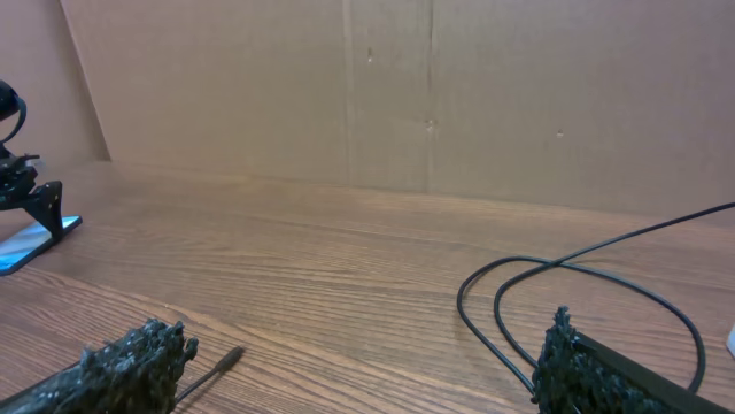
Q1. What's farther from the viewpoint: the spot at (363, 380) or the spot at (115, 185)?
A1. the spot at (115, 185)

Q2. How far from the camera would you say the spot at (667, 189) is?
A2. about 51.5cm

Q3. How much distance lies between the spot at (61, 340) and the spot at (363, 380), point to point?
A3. about 30.8cm

